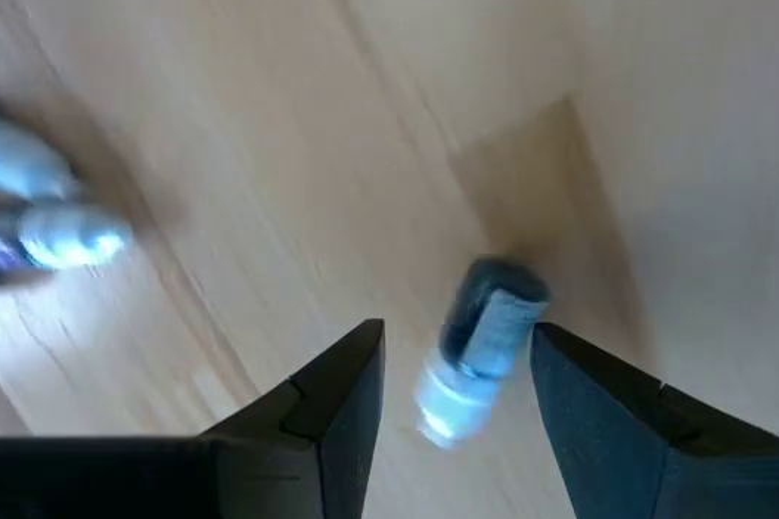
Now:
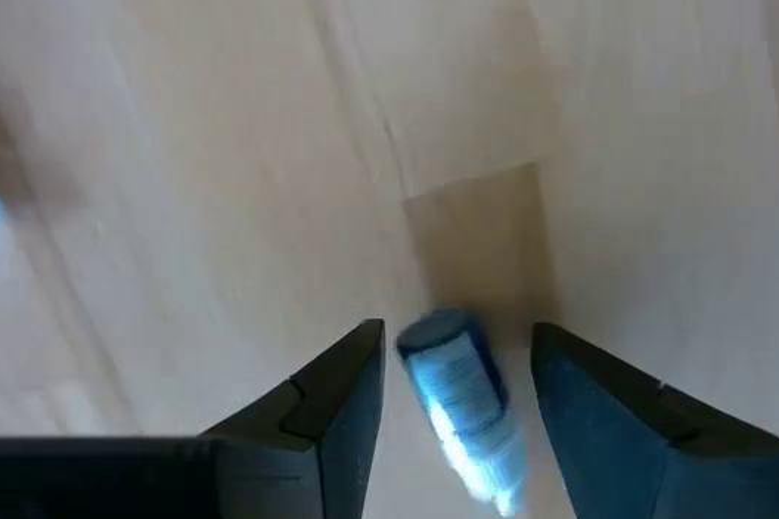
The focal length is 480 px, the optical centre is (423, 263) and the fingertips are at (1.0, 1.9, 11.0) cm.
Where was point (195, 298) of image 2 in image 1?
[289, 285]
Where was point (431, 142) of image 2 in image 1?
[465, 99]
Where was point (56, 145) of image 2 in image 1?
[162, 174]
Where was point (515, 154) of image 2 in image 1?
[546, 92]
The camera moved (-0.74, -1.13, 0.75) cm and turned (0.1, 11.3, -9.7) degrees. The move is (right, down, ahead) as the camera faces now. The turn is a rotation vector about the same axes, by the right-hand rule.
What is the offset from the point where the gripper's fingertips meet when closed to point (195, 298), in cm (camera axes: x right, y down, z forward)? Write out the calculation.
Match in image 1: (289, 285)
Lens distortion: small
Corrected for the turn = (289, 285) rotated by (-0.1, -11.3, 9.7) degrees = (178, 254)
Parallax in y = 254 - 298 = -44 px
Pixels from centre = 254 - 263 = -9 px
Depth = (focal length * move down - pixels from centre * move ahead) / parallax = (480 * (-1.13) - (-9) * 0.75) / (-44) = (-542.4 - (-6.75)) / (-44) = -535.65 / (-44) = 12.2 cm
Right of the camera = (x - centre x) * depth / focal length = (195 - 423) * 12.2 / 480 = -5.8 cm
Down from the camera = (y - centre y) * depth / focal length = (298 - 263) * 12.2 / 480 = 0.9 cm
Offset = (right, down, depth) - fingertips = (-5.8, 0.9, 12.2) - (1.0, 1.9, 11.0) = (-6.8, -1.0, 1.2) cm
Between the fingers? no
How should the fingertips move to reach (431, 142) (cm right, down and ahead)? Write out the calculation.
Match in image 1: (465, 99)
Lens distortion: small
Corrected for the turn = (465, 99) rotated by (-0.1, -11.3, 9.7) degrees = (397, 102)
Parallax in y = 102 - 142 = -40 px
Pixels from centre = 102 - 263 = -161 px
Depth = (focal length * move down - pixels from centre * move ahead) / parallax = (480 * (-1.13) - (-161) * 0.75) / (-40) = (-542.4 - (-120.75)) / (-40) = -421.65 / (-40) = 10.5 cm
Right of the camera = (x - centre x) * depth / focal length = (431 - 423) * 10.5 / 480 = 0.2 cm
Down from the camera = (y - centre y) * depth / focal length = (142 - 263) * 10.5 / 480 = -2.6 cm
Offset = (right, down, depth) - fingertips = (0.2, -2.6, 10.5) - (1.0, 1.9, 11.0) = (-0.8, -4.5, -0.5) cm
Between the fingers? no
